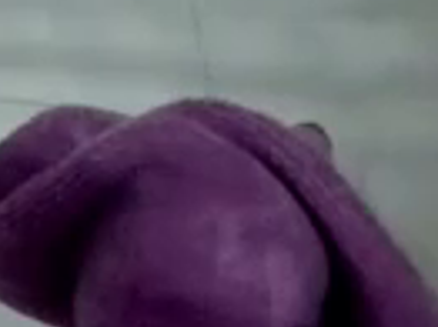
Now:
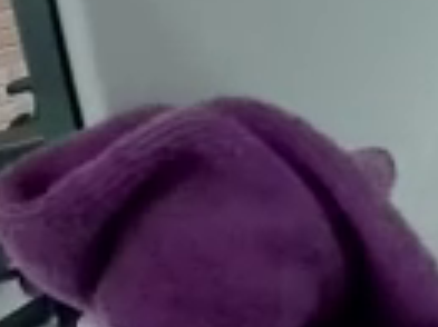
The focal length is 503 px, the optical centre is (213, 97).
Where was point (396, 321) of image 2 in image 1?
on the gripper
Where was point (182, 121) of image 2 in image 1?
moved
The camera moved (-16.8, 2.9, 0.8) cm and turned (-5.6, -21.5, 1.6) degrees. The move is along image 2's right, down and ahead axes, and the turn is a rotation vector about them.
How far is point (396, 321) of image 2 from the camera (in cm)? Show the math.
Match in image 1: it moves with the camera, so can't triangulate
Estimated depth: about 8.6 cm
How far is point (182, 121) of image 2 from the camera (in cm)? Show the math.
Match in image 1: it moved, so can't triangulate
Estimated depth: about 9.4 cm
